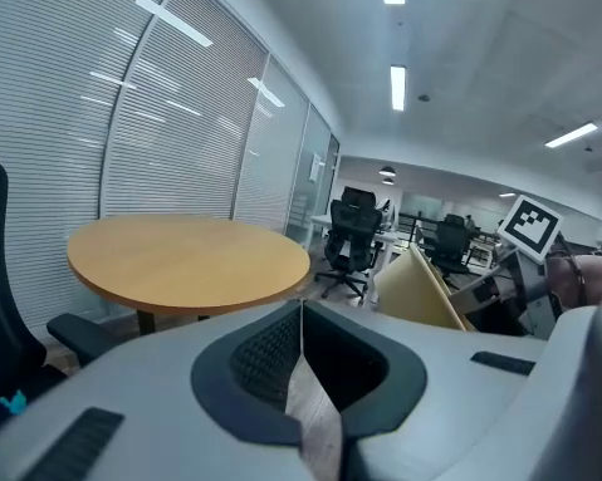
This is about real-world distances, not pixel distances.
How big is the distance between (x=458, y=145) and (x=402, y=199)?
1.998 meters

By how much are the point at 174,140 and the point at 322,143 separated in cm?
306.6

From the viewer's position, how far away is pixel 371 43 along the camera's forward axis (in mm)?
1686

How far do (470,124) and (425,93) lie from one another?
1.375 m

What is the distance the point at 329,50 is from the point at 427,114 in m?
2.441

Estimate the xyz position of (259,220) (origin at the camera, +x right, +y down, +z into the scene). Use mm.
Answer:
(-517, -245, 2323)

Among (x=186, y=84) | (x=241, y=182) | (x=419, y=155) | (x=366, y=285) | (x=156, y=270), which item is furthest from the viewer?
(x=419, y=155)

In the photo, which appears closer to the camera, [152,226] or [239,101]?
[152,226]

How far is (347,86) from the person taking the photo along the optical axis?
9.143 ft

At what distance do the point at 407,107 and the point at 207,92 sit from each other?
3.748 m

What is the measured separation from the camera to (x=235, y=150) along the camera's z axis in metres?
1.638

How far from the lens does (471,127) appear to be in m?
2.717

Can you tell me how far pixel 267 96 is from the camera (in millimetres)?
1721

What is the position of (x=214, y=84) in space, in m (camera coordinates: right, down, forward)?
(-0.716, -1.237, 1.148)

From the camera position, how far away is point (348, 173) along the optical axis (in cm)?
513.1

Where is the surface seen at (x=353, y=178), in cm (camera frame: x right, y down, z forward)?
(153.3, -176.0, 515.8)

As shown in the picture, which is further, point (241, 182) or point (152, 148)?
point (241, 182)

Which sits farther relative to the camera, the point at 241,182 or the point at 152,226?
the point at 241,182

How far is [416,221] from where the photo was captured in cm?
430.6

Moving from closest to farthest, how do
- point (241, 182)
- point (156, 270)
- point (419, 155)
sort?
1. point (156, 270)
2. point (241, 182)
3. point (419, 155)

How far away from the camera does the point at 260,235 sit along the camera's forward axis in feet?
3.612

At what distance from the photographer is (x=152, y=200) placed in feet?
3.578

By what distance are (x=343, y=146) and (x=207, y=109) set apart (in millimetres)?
4263
